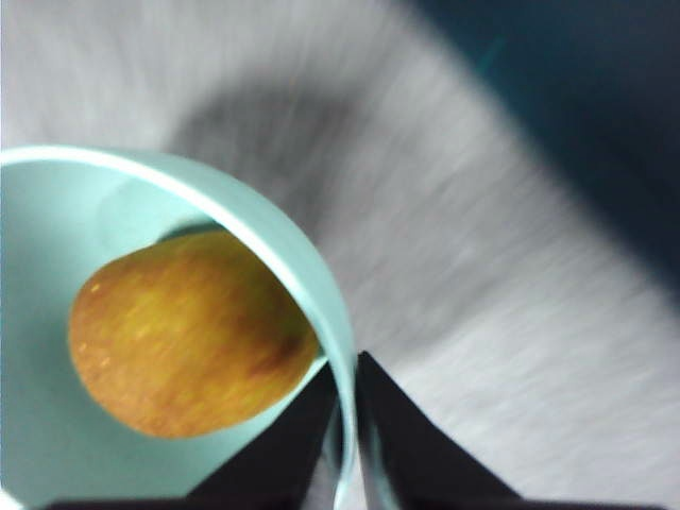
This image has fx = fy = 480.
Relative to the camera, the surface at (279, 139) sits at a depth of 16.2 cm.
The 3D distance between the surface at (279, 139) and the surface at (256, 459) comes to 11.2 cm.
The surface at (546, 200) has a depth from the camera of 16.0 cm.
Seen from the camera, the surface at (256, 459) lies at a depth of 7.6 cm.
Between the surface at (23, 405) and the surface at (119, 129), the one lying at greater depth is the surface at (119, 129).
